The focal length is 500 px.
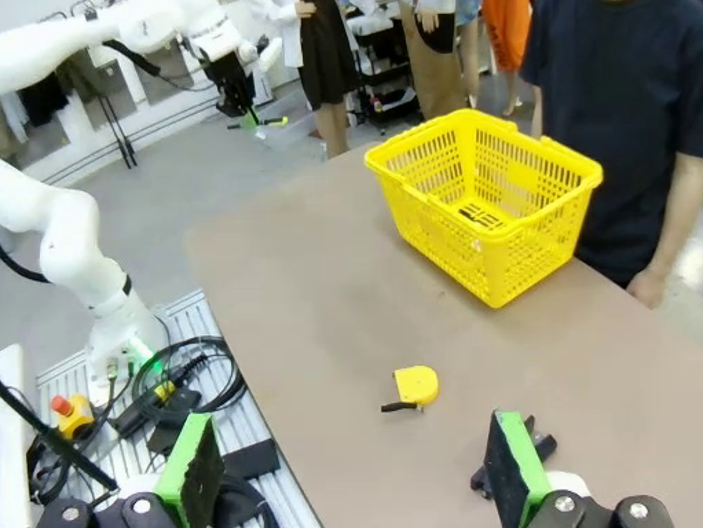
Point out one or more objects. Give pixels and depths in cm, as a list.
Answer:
- tape measure (416, 384): 71.8 cm
- person (630, 94): 69.8 cm
- basket (486, 204): 105.6 cm

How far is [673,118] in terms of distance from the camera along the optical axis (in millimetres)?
678

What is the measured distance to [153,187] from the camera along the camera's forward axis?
3.744 metres

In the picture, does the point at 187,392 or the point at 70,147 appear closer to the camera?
the point at 187,392

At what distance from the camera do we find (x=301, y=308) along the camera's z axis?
3.106 ft

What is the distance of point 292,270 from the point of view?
1044 millimetres

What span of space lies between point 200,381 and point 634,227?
2.961 feet

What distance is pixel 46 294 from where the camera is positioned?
278.2cm

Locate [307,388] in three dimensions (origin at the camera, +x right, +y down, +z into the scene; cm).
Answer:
(-7.1, 20.3, 79.8)

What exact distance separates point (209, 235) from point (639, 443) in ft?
3.567

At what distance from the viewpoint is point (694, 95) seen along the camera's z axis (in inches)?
24.49

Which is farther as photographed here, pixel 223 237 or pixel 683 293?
pixel 683 293

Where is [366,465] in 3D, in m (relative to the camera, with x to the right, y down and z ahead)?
(0.022, 0.280, 0.660)

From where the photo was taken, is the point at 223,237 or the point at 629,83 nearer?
the point at 629,83

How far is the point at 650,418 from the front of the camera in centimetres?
56.5

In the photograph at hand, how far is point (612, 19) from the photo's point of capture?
662 millimetres

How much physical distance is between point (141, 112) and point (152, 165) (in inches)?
21.46

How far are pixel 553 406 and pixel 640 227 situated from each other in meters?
0.424
